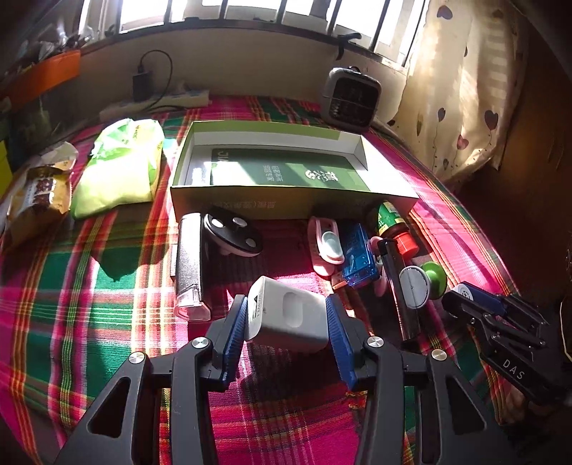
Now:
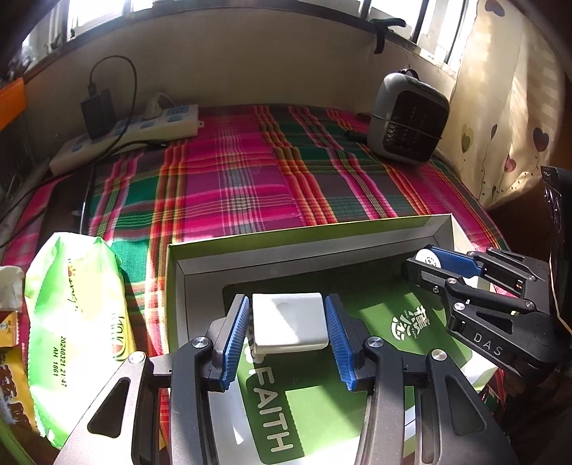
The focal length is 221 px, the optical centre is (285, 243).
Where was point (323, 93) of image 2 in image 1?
[297, 90]
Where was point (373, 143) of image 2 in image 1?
[324, 115]
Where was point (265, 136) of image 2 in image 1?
[250, 109]
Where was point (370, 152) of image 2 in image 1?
[322, 122]
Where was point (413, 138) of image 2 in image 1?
[352, 109]
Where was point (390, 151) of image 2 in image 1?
[335, 118]
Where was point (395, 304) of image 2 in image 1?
[310, 167]
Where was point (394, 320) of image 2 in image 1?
[307, 172]
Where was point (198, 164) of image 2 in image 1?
[207, 116]
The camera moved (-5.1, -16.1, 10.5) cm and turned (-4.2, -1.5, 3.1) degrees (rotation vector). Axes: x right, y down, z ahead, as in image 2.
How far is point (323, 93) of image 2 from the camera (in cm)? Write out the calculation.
Match in image 1: (297, 90)
Lens distortion: too large to triangulate
Estimated depth ≈ 35.6 cm
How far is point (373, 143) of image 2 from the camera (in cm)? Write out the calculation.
Match in image 1: (324, 115)
Lens distortion: too large to triangulate
Estimated depth ≈ 27.3 cm
